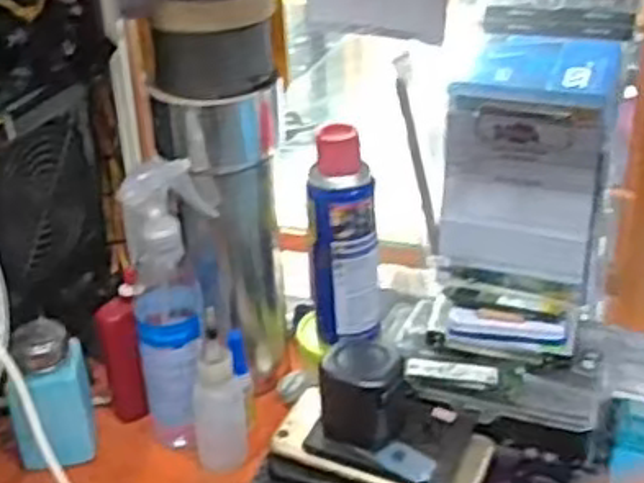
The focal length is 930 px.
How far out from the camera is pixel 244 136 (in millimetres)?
650

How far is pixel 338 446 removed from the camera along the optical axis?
0.634m

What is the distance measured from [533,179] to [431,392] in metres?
0.164

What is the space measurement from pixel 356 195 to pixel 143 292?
0.165 m

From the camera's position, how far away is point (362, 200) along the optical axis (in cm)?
65.7

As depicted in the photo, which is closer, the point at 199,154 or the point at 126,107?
the point at 199,154

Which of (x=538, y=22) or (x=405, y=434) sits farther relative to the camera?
(x=538, y=22)

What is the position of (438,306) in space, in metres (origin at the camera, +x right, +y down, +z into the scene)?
(0.084, 0.047, 0.680)

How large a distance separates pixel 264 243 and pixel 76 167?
6.39 inches

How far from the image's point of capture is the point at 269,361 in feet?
2.453

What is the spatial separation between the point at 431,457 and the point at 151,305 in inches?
8.53

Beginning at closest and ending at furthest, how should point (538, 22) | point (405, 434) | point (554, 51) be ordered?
point (405, 434) → point (554, 51) → point (538, 22)

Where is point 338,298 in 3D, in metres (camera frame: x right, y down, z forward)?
(0.012, 0.042, 0.692)

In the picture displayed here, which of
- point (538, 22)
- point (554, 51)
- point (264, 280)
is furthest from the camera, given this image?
point (538, 22)

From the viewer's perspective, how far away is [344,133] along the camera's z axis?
0.649m

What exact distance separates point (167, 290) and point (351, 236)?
136mm

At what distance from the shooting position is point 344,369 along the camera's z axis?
0.626 metres

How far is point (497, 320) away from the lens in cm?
65.8

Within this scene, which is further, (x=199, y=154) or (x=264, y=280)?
(x=264, y=280)

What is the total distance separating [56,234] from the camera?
70.4 cm

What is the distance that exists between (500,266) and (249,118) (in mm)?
205

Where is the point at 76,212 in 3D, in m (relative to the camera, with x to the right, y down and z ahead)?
(-0.196, -0.023, 0.729)

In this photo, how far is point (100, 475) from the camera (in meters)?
0.673
